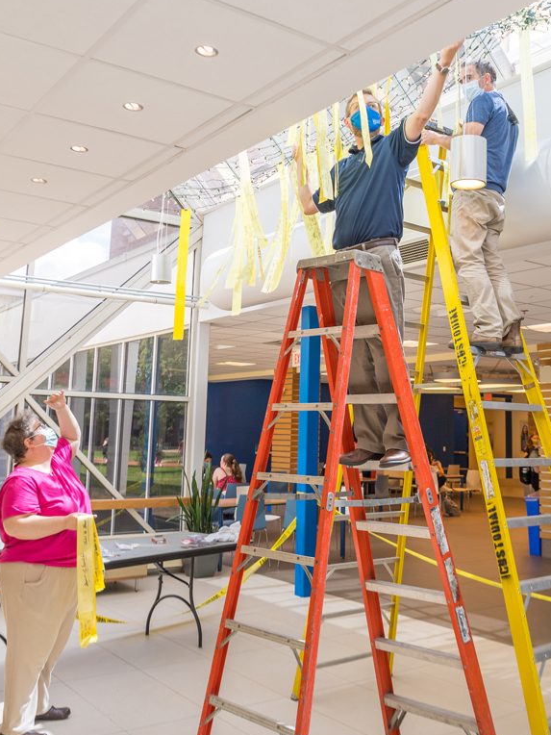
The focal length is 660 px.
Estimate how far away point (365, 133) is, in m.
2.756
